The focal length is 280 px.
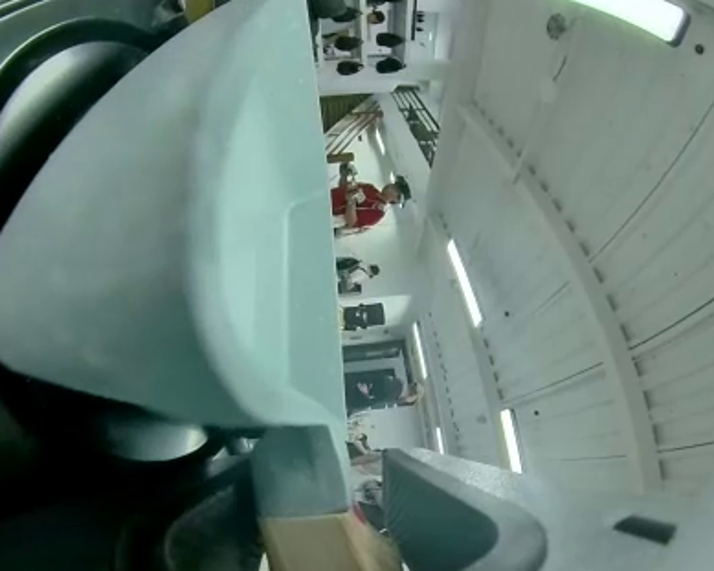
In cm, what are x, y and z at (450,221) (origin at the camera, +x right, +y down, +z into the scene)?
(148.9, -103.2, 437.8)

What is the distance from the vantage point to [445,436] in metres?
3.969

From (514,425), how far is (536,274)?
145.0cm

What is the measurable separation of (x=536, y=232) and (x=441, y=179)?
2.088 meters

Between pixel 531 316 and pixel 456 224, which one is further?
pixel 456 224

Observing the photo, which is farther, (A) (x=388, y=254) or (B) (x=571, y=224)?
(A) (x=388, y=254)

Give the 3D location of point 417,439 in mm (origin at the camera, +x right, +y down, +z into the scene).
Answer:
(1012, 2425, 4010)

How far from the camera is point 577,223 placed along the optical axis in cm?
192.3

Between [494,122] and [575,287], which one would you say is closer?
[575,287]

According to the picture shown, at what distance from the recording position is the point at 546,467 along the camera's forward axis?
2.154m

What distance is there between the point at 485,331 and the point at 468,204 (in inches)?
67.89

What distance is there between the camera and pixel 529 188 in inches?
89.81

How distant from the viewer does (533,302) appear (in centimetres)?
256.5

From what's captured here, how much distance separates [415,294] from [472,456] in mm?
2666

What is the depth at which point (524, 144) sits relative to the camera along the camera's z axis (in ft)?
7.893

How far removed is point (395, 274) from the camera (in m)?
4.480

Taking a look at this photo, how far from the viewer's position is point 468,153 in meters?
3.506

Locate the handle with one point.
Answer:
(334, 570)
